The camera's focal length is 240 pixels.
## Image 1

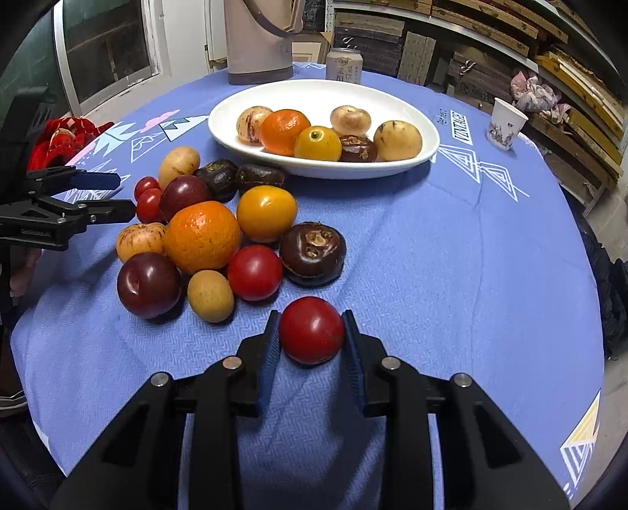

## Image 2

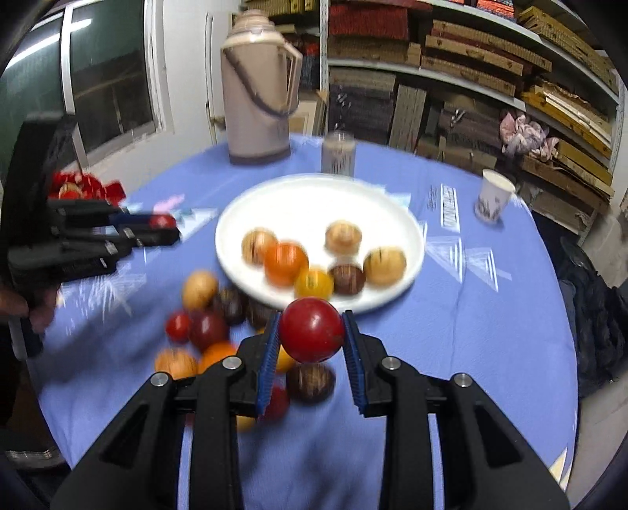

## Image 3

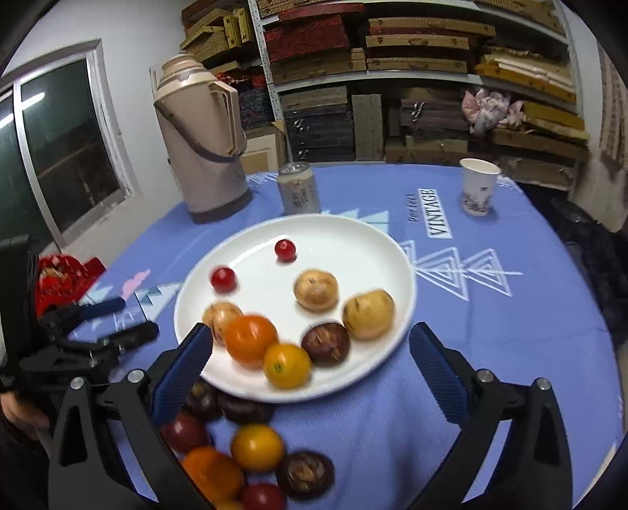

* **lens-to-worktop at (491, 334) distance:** 17.7 centimeters
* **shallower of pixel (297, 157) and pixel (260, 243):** pixel (260, 243)
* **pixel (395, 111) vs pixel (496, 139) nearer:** pixel (496, 139)
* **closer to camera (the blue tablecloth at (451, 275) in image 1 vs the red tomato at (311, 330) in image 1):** the red tomato
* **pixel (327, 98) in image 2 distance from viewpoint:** 121.4 centimeters
